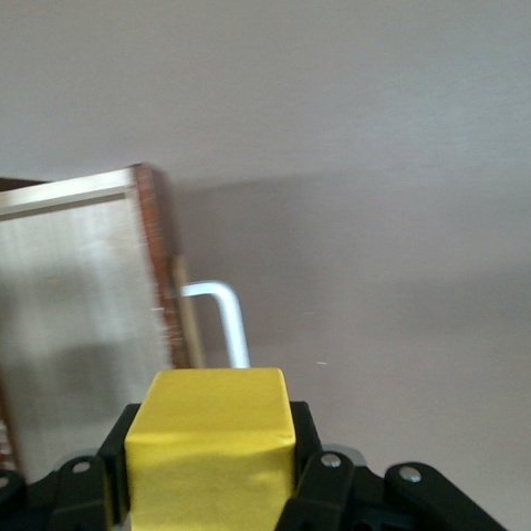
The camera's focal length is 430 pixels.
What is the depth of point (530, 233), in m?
0.412
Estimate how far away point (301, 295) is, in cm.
43.4
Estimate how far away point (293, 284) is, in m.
0.432
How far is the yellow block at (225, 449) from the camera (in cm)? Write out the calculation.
True size ≈ 4.9 cm
Endpoints: (125, 449), (295, 449)
Apparent size = 295 − 125 = 170 px
Distance = focal length × true size / apparent size = 430 × 4.9 / 170 = 12.4 cm
